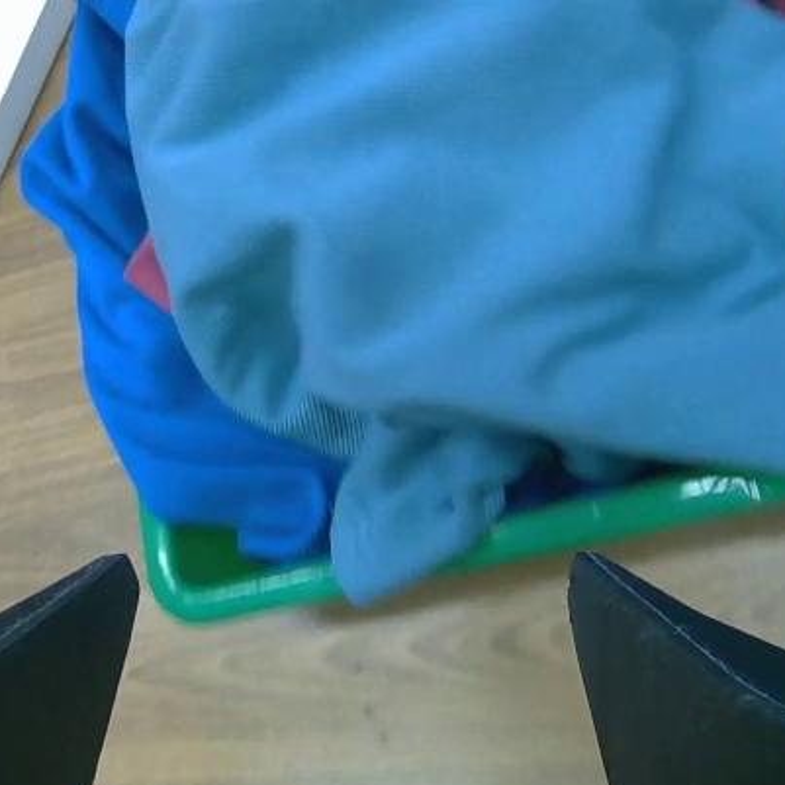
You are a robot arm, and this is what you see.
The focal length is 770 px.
Would the gripper's straight-line trajectory pass more than 0.04m from the royal-blue garment at pixel (198,461)? Reply YES or NO.
=> YES
Which direction, right or left, gets the royal-blue garment at pixel (198,461) over to the turquoise cloth at pixel (466,233)?
=> right
Does a 0.04m forward stroke of the gripper leave the fingertips short of the turquoise cloth at pixel (466,233)? Reply YES or NO.
=> YES
